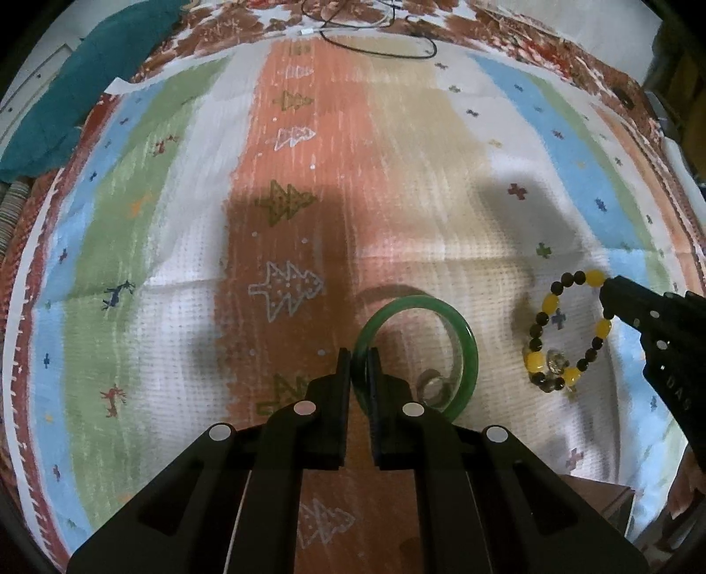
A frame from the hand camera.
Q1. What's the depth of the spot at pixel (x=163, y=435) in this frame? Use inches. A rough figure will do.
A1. roughly 5 in

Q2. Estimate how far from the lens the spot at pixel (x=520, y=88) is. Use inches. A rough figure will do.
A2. roughly 11 in

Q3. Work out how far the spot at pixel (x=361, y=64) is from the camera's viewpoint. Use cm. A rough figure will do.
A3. roughly 25 cm

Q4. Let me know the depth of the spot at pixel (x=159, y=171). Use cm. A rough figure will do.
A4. roughly 18 cm

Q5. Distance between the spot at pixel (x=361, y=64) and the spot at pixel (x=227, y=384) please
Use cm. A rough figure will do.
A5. roughly 36 cm

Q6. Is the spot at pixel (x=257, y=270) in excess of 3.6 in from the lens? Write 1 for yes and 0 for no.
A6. 1

